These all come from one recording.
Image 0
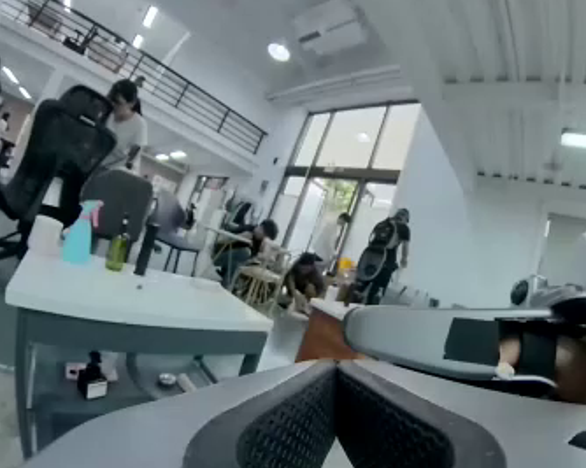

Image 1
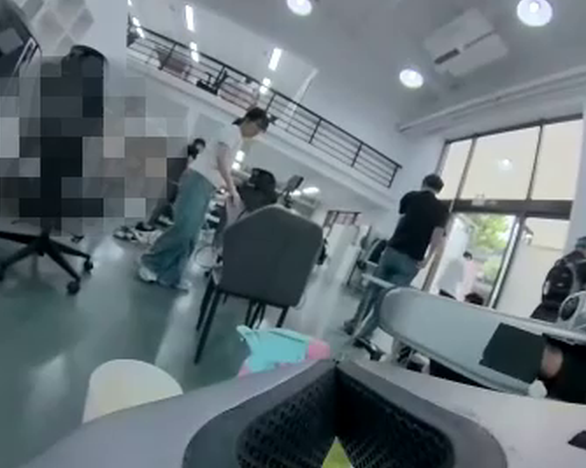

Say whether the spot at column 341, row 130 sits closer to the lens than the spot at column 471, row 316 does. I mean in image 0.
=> No.
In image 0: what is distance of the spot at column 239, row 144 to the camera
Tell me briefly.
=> About 6.97 metres.
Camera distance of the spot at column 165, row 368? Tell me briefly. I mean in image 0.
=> Depth: 0.93 metres.
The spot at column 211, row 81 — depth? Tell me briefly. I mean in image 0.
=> Its depth is about 6.21 metres.
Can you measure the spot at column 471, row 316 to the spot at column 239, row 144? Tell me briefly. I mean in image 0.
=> Looks like 7.46 metres.
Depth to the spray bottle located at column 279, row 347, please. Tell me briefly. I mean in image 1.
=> The spray bottle located at column 279, row 347 sits about 0.21 metres away.
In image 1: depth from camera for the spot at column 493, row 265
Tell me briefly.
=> Depth: 3.68 metres.
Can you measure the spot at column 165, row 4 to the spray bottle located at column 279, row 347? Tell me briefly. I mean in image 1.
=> ~7.97 metres
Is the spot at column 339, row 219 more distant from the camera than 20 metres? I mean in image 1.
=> No.
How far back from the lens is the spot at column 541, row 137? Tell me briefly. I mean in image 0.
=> 1.86 metres or so.
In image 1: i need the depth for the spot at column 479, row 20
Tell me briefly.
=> It's 2.93 metres away.
